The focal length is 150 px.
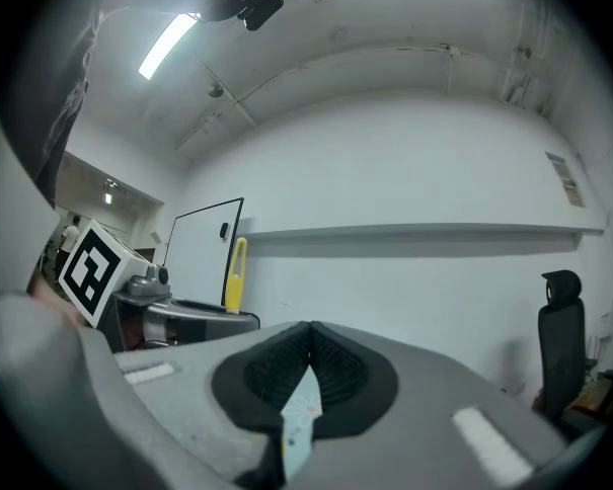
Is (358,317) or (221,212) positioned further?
(221,212)

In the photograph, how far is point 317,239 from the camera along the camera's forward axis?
113.1cm

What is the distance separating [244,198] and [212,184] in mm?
819

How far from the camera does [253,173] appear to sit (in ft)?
4.645

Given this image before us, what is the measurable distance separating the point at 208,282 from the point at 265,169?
3.690 feet

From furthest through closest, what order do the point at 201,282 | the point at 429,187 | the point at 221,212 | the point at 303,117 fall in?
the point at 303,117 → the point at 221,212 → the point at 201,282 → the point at 429,187

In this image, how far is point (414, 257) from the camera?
2.758 ft

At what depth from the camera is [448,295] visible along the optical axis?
27.44 inches

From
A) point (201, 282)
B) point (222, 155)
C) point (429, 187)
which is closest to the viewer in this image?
point (429, 187)

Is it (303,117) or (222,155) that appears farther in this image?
(222,155)

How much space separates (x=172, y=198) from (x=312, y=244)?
2.743 metres

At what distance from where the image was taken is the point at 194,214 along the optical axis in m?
1.395

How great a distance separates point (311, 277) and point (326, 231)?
347 mm

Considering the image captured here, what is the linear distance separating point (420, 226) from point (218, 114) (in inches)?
105.29

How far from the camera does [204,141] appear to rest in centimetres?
196.4

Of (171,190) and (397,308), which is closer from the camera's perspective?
(397,308)

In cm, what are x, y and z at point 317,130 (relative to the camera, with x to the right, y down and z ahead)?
(10.2, -110.9, 126.2)

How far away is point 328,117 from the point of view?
4.152ft

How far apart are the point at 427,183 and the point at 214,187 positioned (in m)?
2.140

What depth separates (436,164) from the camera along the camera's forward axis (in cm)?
76.9

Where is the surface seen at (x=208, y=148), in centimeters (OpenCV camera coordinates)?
(-170.0, -166.0, 211.1)

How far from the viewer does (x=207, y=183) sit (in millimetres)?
1811

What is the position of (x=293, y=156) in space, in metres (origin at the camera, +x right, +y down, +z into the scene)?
(-0.123, -0.804, 1.267)
